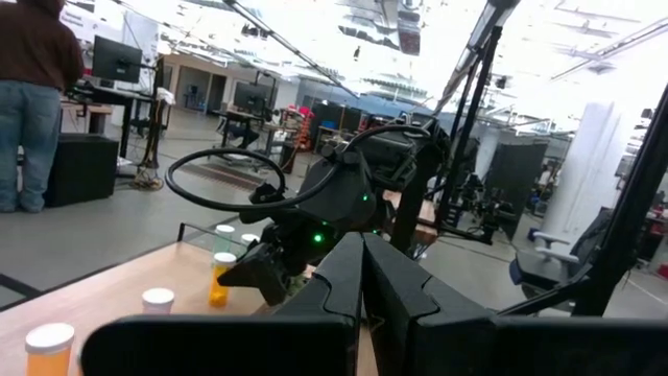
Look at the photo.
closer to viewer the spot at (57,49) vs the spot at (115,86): the spot at (57,49)
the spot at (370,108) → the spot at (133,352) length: 512 centimetres
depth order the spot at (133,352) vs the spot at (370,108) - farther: the spot at (370,108)
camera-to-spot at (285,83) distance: 520 centimetres
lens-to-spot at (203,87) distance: 528 centimetres
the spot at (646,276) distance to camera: 444 centimetres
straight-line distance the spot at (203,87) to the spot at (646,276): 685 centimetres
